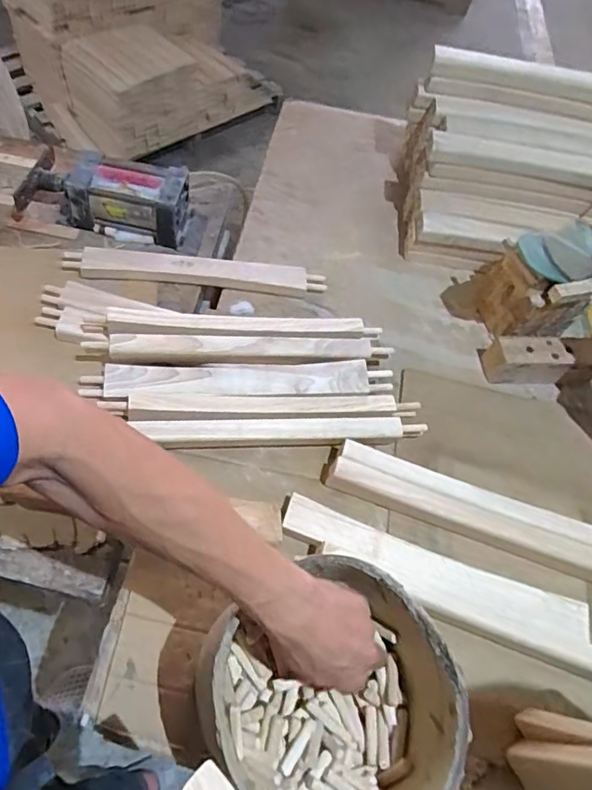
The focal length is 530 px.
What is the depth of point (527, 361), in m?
0.793
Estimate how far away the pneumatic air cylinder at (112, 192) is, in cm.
91.2
